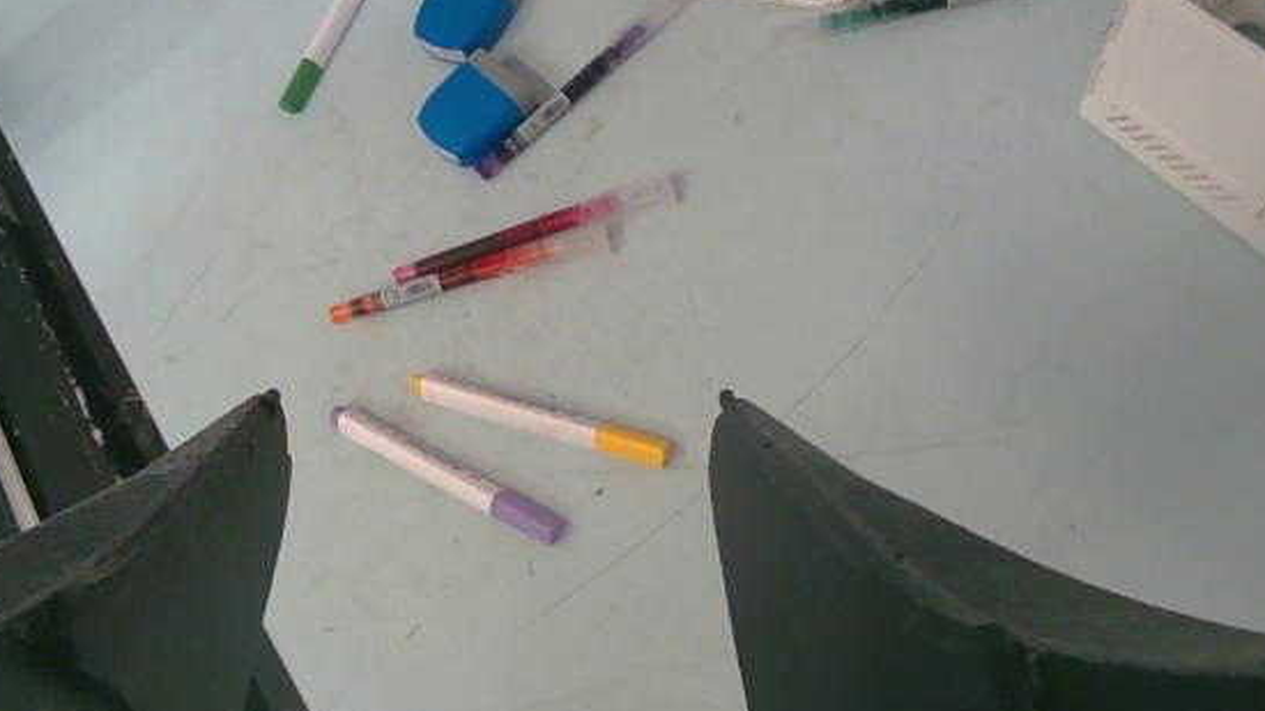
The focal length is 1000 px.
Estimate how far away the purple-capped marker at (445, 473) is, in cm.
46.9
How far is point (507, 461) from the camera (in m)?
0.446
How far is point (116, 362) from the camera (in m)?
0.531
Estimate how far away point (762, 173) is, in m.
0.463
